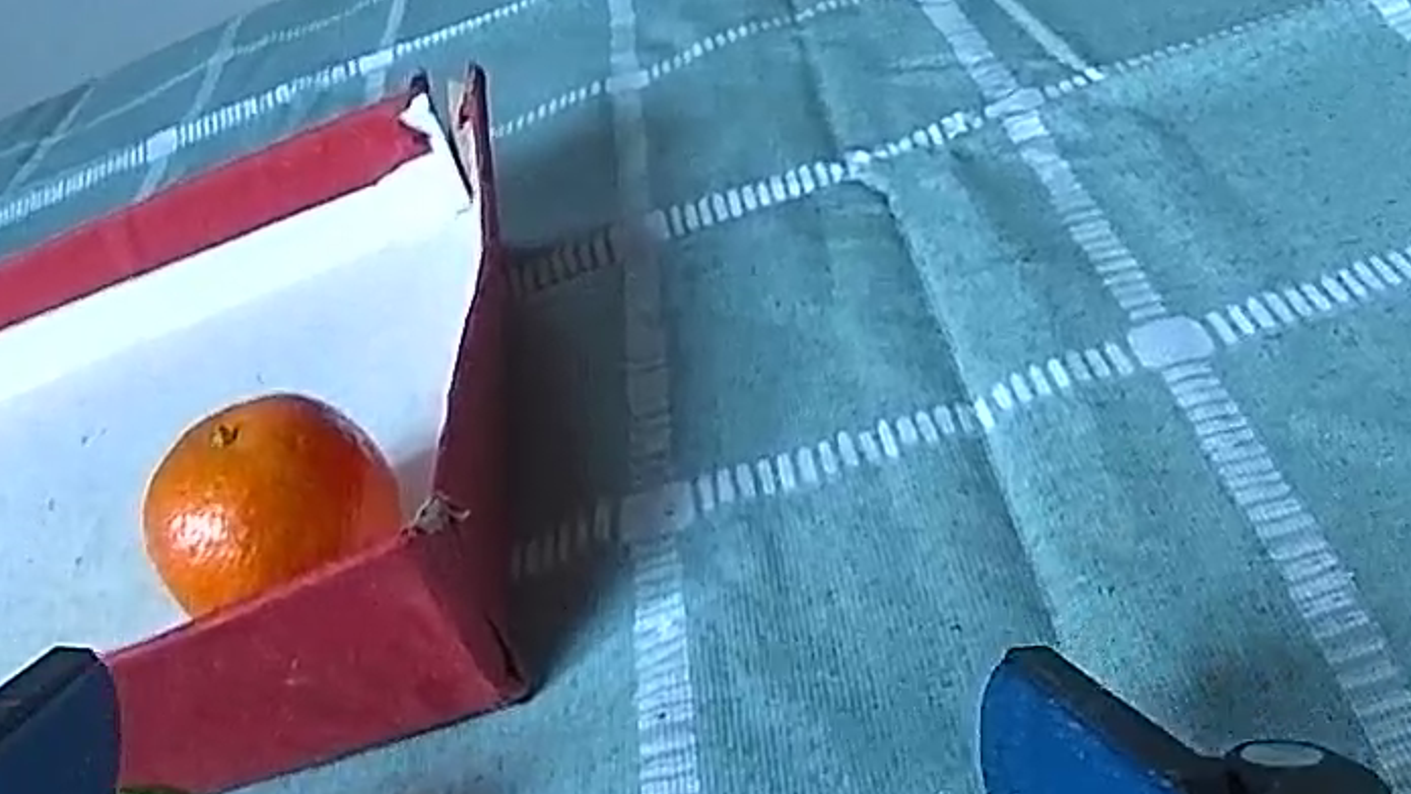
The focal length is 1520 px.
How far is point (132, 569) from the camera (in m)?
0.298
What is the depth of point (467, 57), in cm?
51.1
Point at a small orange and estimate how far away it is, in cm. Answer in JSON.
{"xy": [269, 488], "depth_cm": 23.7}
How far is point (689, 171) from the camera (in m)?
0.358
